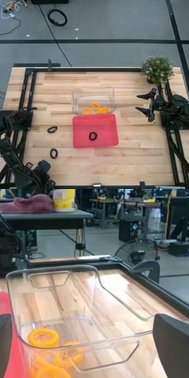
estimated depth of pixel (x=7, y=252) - 69.1cm
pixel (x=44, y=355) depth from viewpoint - 24.1cm
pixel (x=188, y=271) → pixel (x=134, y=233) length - 153.1cm
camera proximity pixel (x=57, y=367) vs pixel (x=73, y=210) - Pixel (x=57, y=367)
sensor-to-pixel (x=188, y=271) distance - 358.2cm
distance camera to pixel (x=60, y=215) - 103.8cm
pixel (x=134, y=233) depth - 477.4cm
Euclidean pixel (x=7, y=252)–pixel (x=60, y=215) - 41.4cm
